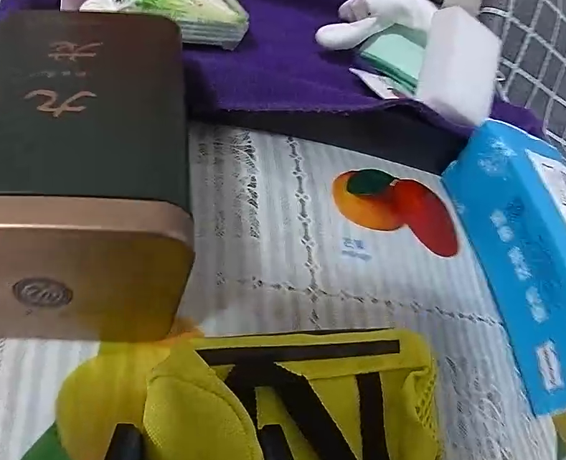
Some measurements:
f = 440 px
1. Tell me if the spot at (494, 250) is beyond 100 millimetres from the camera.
yep
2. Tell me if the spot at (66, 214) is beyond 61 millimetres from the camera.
yep
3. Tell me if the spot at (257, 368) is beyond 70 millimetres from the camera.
yep
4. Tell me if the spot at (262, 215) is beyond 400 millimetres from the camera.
nope
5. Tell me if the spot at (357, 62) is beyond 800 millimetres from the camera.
nope
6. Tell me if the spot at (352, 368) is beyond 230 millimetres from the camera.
nope
